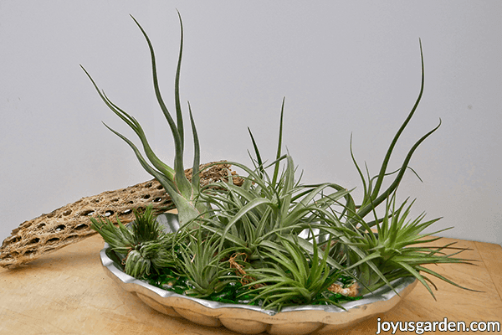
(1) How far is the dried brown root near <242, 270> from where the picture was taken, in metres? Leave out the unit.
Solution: 0.638
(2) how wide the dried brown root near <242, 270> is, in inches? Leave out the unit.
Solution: 0.8
